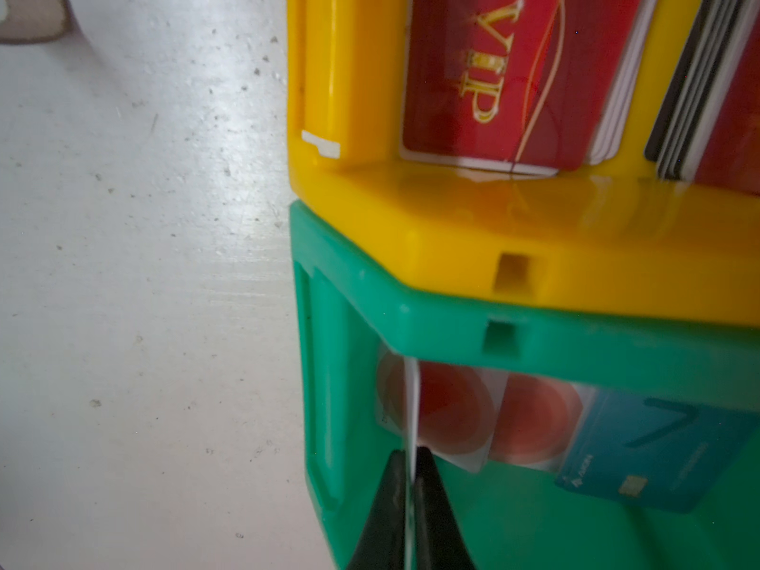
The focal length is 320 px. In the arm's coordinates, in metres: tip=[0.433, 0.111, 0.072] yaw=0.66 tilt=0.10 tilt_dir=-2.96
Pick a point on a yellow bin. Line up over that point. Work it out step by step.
Yellow bin: pixel (465, 222)
Going straight down, the gripper lands at: (419, 345)
Error right in the picture ≈ 0.010 m
Error up in the picture ≈ 0.073 m
Picture right, in the arm's axes = (cos(yaw), sin(yaw)) = (cos(0.66), sin(0.66)) = (0.790, 0.613)
Picture up, in the arm's axes = (-sin(yaw), cos(yaw)) = (-0.613, 0.790)
Move = error right * picture right + error up * picture up = 0.010 * (0.790, 0.613) + 0.073 * (-0.613, 0.790) = (-0.037, 0.064) m
Target = tip + move = (0.433, 0.111) + (-0.037, 0.064) = (0.396, 0.175) m
Distance to move = sqrt((-0.037)^2 + 0.064^2) = 0.074 m
Lined up to begin with (within 0.02 m)? 0.074 >= 0.02, so no
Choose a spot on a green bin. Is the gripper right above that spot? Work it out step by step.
Green bin: pixel (614, 340)
Going straight down, the gripper lands at: (419, 345)
Error right in the picture ≈ 0.033 m
Error up in the picture ≈ 0.058 m
Picture right, in the arm's axes = (cos(yaw), sin(yaw)) = (cos(0.66), sin(0.66)) = (0.790, 0.613)
Picture up, in the arm's axes = (-sin(yaw), cos(yaw)) = (-0.613, 0.790)
Move = error right * picture right + error up * picture up = 0.033 * (0.790, 0.613) + 0.058 * (-0.613, 0.790) = (-0.009, 0.066) m
Target = tip + move = (0.433, 0.111) + (-0.009, 0.066) = (0.424, 0.177) m
Distance to move = sqrt((-0.009)^2 + 0.066^2) = 0.067 m
Lined up (within 0.02 m)? 0.067 >= 0.02, so no
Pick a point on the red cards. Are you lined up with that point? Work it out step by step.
Red cards: pixel (490, 83)
Going straight down, the gripper lands at: (419, 345)
Error right in the picture ≈ 0.021 m
Error up in the picture ≈ 0.097 m
Picture right, in the arm's axes = (cos(yaw), sin(yaw)) = (cos(0.66), sin(0.66)) = (0.790, 0.613)
Picture up, in the arm's axes = (-sin(yaw), cos(yaw)) = (-0.613, 0.790)
Move = error right * picture right + error up * picture up = 0.021 * (0.790, 0.613) + 0.097 * (-0.613, 0.790) = (-0.043, 0.090) m
Target = tip + move = (0.433, 0.111) + (-0.043, 0.090) = (0.390, 0.201) m
Distance to move = sqrt((-0.043)^2 + 0.090^2) = 0.100 m
Lined up (within 0.02 m)? 0.100 >= 0.02, so no
